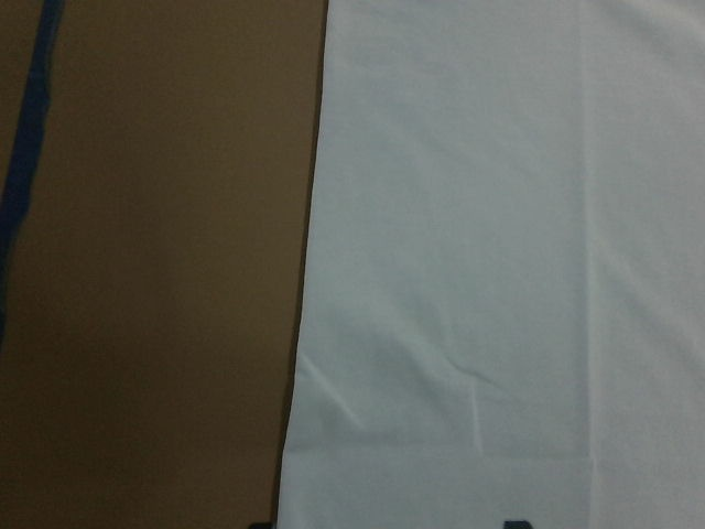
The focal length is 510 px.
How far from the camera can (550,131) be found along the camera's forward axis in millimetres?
262

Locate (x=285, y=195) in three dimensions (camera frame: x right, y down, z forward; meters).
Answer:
(-0.029, -0.031, 0.223)

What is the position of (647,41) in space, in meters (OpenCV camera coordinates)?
(0.167, -0.129, 0.290)

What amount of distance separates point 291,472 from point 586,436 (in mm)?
140

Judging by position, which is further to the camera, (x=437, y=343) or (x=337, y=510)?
(x=437, y=343)

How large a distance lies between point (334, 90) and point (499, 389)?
156 mm

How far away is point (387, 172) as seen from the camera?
0.23m

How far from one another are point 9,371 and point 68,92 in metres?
0.11

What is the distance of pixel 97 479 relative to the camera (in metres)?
0.19

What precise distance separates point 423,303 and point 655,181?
0.502ft

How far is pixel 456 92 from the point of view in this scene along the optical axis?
0.25m

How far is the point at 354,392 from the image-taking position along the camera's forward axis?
0.22 metres

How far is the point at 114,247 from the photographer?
202mm

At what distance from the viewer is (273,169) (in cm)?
22.4

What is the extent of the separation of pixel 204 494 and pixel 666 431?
22.0cm

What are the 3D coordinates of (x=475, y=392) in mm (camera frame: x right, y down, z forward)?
(55, 56, 231)

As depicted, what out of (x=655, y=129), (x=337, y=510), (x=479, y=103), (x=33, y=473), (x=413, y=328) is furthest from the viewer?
(x=655, y=129)

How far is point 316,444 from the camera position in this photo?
20.9cm

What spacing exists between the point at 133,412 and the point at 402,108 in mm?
175

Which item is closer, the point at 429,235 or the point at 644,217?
the point at 429,235

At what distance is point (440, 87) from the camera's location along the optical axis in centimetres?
25.0

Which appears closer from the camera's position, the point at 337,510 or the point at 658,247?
the point at 337,510

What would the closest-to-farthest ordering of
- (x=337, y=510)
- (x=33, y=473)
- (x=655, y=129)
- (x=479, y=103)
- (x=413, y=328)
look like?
(x=33, y=473) → (x=337, y=510) → (x=413, y=328) → (x=479, y=103) → (x=655, y=129)
